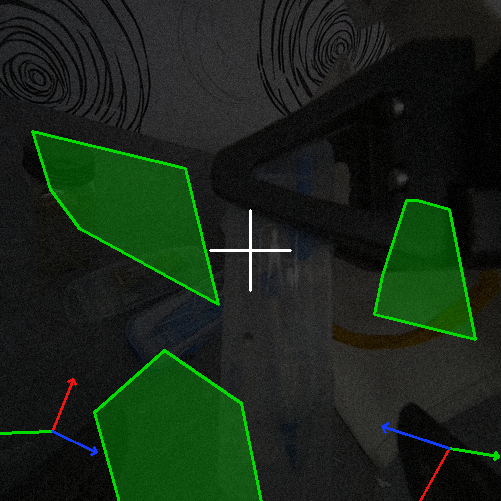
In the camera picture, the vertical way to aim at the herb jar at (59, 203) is up.
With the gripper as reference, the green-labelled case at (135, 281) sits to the left.
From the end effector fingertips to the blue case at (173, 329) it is 17.2 centimeters.
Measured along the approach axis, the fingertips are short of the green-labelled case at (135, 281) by 15.7 centimeters.
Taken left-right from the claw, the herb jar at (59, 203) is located 14.7 centimeters left.
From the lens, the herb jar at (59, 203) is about 20.1 centimeters away.
